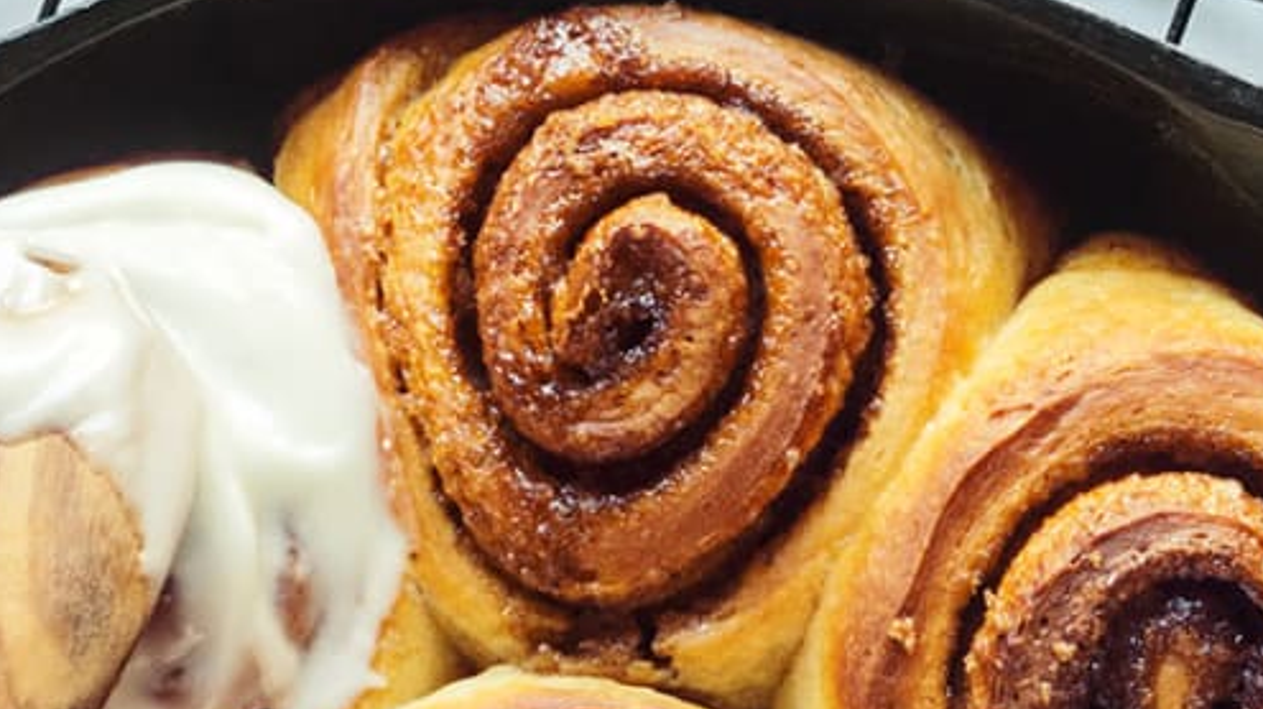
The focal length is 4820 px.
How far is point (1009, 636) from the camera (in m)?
0.568
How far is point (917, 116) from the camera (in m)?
0.592
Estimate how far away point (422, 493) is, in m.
0.586
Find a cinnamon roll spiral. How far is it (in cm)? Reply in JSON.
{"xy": [646, 317], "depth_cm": 57.4}
